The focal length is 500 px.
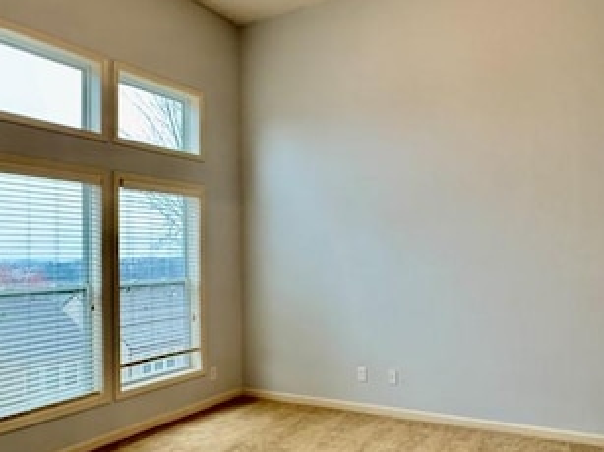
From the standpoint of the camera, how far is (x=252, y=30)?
524cm

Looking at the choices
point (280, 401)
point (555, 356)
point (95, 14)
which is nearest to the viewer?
point (555, 356)

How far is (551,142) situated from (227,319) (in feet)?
10.9

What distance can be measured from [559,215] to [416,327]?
1473 millimetres

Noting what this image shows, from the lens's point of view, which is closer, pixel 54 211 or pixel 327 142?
pixel 54 211

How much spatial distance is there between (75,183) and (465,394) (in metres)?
3.34

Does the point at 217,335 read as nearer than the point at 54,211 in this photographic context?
No

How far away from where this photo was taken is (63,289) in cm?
380

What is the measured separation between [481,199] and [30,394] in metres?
3.45

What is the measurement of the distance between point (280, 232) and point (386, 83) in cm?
172

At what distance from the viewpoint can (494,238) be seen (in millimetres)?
3752

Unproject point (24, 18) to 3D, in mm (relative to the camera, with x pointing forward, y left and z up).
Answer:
(3669, 1748, 1339)

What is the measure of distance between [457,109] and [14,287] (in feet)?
11.2

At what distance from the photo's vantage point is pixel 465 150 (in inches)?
155

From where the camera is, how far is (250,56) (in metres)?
5.24

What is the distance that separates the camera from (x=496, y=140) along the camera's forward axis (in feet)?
12.4

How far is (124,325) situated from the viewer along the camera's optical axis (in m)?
4.17

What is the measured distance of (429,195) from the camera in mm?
4092

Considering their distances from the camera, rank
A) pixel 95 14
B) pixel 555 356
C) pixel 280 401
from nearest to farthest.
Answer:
pixel 555 356, pixel 95 14, pixel 280 401

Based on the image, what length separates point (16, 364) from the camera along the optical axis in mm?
3487

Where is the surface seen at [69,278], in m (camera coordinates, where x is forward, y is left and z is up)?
(3.84, 1.59, -0.38)

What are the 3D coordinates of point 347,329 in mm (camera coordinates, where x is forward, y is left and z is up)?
(4488, -451, -946)
